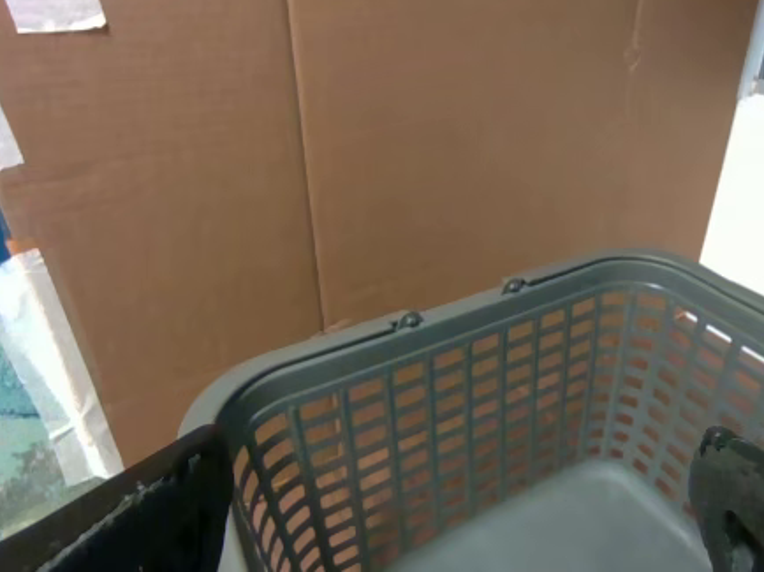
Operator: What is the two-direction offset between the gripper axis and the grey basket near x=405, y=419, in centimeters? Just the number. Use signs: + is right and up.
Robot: -4.1, -24.0
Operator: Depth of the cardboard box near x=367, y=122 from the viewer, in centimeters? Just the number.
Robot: 48.1
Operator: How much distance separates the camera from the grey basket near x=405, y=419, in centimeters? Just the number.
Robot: 44.8
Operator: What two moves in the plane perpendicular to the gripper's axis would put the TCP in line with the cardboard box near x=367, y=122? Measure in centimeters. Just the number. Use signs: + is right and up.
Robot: -7.7, -3.8
